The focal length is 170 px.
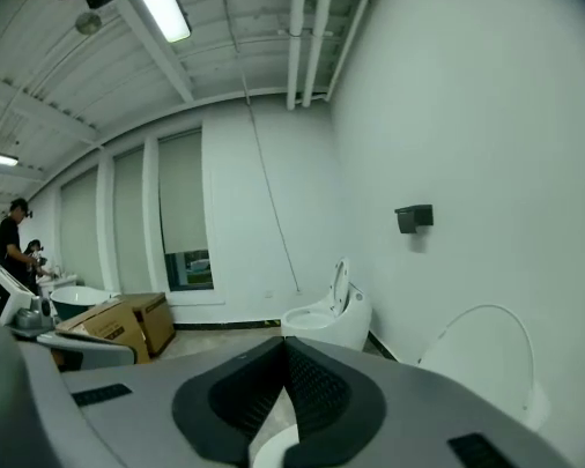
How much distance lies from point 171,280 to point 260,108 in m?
2.566

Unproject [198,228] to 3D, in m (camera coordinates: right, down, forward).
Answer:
(-1.180, -0.086, 2.030)

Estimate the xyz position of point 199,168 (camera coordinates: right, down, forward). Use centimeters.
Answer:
(-120.8, -87.9, 206.7)

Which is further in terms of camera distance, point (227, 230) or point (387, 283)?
point (227, 230)

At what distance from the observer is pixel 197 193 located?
2.049 metres

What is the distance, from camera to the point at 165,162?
6.814ft

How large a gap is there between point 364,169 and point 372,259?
2.504ft

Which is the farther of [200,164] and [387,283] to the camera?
[200,164]

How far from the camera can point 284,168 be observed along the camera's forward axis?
6.516 ft

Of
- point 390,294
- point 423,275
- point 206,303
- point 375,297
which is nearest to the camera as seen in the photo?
point 423,275

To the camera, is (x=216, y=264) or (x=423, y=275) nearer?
(x=423, y=275)

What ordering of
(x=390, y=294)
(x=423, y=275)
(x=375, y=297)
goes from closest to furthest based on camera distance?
1. (x=423, y=275)
2. (x=390, y=294)
3. (x=375, y=297)

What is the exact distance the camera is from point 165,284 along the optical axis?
6.413 ft

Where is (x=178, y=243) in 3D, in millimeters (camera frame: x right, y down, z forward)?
(-1478, 100, 2020)

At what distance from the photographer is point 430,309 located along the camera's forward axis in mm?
731

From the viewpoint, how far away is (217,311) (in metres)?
1.884

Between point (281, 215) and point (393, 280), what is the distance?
1318mm

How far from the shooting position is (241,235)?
1.941 m

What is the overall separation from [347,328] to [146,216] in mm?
2582

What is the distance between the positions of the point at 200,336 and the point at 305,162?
7.808 ft

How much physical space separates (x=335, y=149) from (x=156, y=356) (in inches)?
118.08

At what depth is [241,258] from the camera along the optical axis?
75.96 inches

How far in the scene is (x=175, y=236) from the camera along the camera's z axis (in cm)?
202.3
